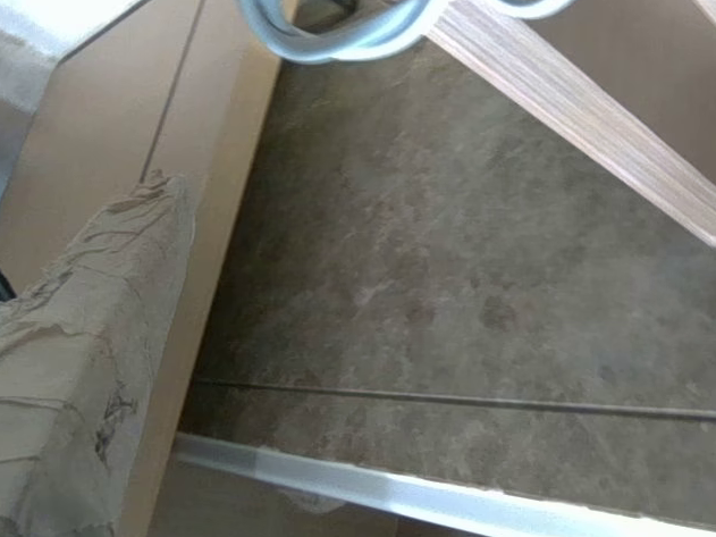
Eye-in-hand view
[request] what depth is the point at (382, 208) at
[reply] In camera coordinates, the point at (382, 208) has a depth of 635 mm.
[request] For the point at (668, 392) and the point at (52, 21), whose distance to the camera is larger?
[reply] Between the point at (668, 392) and the point at (52, 21), the object deeper in the scene is the point at (52, 21).
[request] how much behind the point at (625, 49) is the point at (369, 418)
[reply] Measured from the camera, the point at (369, 418) sits behind the point at (625, 49) by 309 mm.
